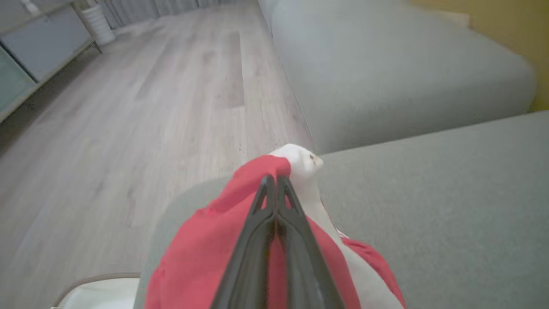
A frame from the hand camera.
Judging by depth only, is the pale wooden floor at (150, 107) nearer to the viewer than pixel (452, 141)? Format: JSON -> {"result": false}
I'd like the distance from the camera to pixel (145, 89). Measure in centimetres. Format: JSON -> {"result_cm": 144}
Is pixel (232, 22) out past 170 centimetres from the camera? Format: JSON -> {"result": true}
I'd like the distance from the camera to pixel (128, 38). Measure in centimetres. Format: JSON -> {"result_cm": 236}
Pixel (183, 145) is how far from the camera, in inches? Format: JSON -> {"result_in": 39}
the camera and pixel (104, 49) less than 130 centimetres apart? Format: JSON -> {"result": false}
